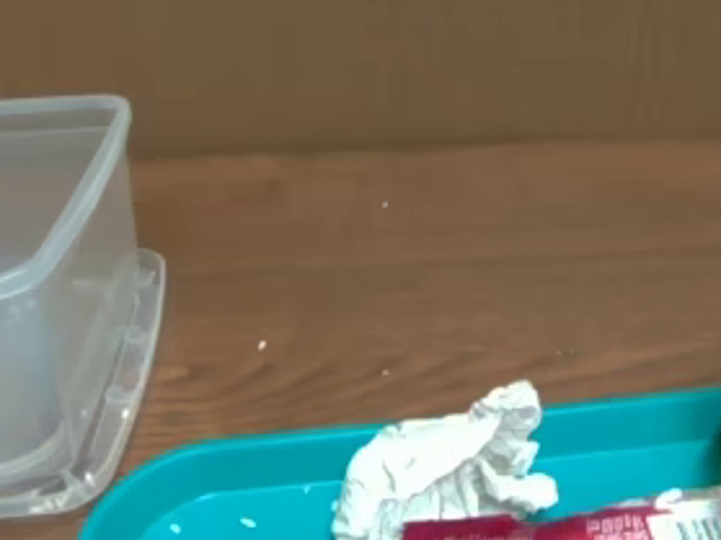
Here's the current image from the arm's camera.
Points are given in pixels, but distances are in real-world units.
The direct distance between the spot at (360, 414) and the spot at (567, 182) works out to 26 centimeters.
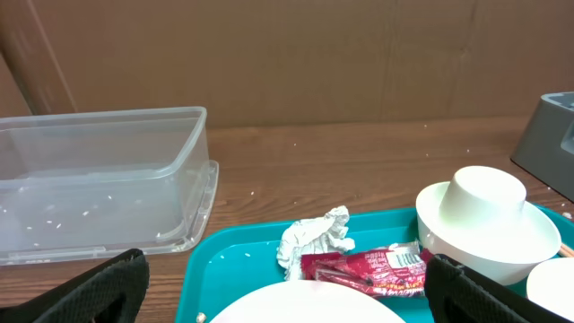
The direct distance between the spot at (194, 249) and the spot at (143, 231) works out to 6 centimeters.
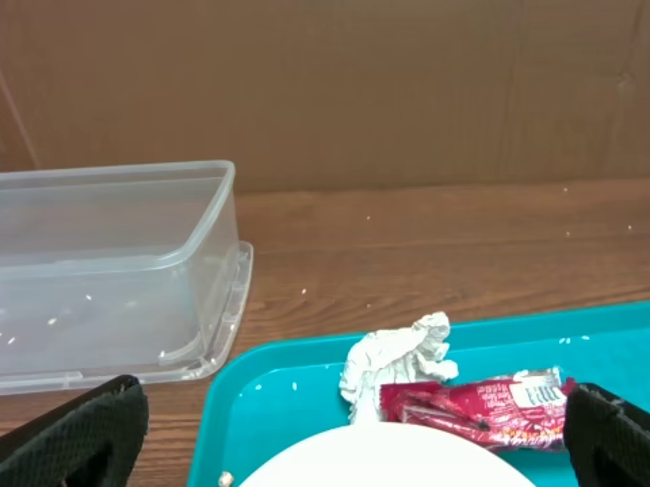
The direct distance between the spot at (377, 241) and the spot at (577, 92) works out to 33 centimeters.
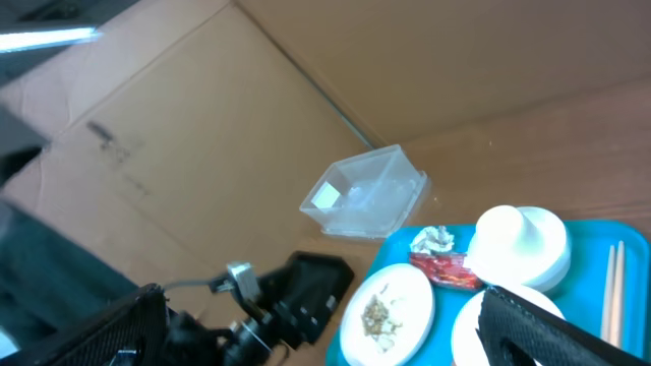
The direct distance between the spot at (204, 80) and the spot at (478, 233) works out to 83 centimeters.
